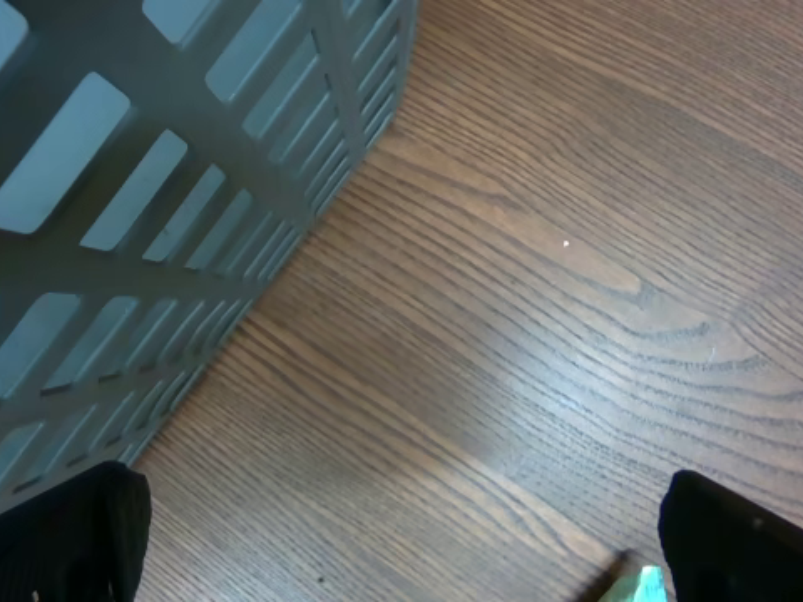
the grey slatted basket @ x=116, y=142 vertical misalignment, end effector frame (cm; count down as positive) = -5.4
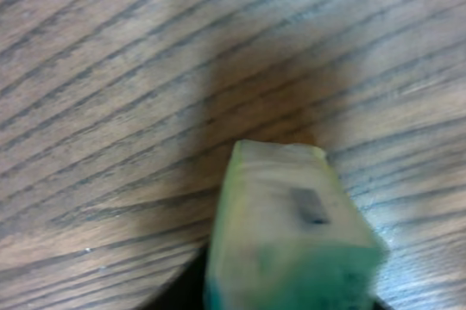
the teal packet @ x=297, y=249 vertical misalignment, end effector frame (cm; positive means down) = -3.2
